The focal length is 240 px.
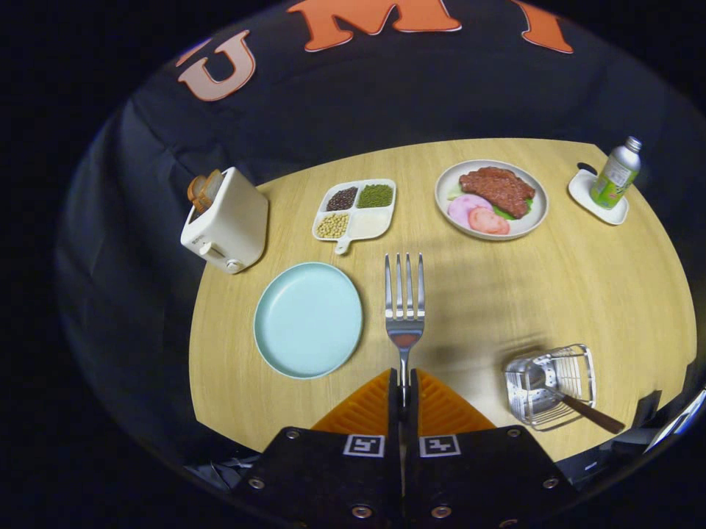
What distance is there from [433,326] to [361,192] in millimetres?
335

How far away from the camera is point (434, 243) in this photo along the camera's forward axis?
14.48 inches

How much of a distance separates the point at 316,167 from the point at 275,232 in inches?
10.51

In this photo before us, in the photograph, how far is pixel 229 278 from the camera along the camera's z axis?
526 millimetres

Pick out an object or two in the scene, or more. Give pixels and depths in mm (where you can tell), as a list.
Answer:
- brown handle (594, 415)
- divided tray (357, 211): 449 mm
- bottle (616, 175)
- toaster (226, 220): 407 mm
- pale blue plate (308, 319): 380 mm
- wire cutlery holder (552, 386)

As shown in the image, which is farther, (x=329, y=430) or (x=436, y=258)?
(x=436, y=258)

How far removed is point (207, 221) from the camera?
378 millimetres

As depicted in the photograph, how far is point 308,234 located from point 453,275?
12.02 inches

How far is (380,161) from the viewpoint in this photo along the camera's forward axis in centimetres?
54.8

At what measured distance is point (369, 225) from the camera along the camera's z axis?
42.3 centimetres

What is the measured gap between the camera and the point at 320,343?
351 mm

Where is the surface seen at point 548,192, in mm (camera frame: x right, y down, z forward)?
(356, -166, 325)

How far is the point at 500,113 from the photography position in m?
0.426

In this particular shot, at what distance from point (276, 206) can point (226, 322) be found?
1.154ft

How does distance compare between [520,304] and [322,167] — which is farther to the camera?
[322,167]

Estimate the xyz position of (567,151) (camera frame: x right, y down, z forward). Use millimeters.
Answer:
(501, -343, 352)

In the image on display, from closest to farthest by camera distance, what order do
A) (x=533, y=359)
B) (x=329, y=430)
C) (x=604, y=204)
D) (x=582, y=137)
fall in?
(x=329, y=430)
(x=533, y=359)
(x=604, y=204)
(x=582, y=137)

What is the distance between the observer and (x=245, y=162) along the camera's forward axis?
0.800m
